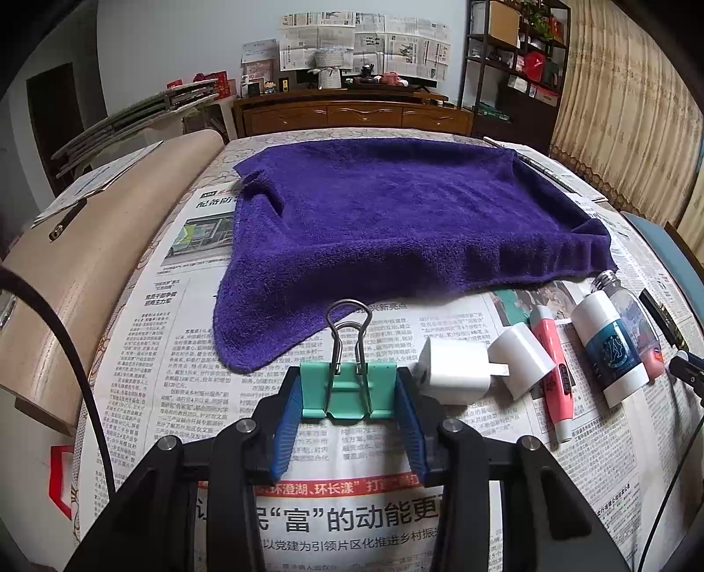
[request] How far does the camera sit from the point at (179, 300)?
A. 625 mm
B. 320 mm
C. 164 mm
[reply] C. 164 mm
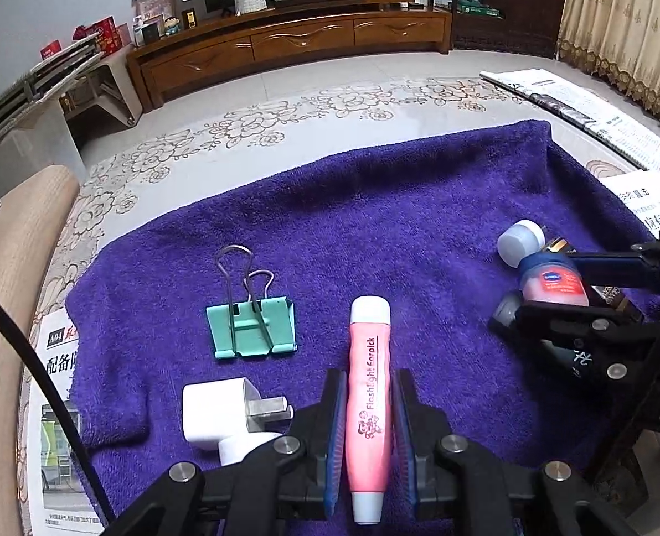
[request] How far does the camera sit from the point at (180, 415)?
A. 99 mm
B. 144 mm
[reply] B. 144 mm
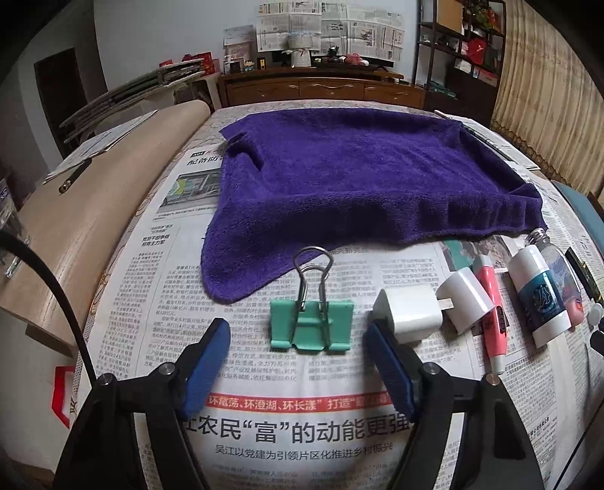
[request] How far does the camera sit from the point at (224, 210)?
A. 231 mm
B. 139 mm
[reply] B. 139 mm
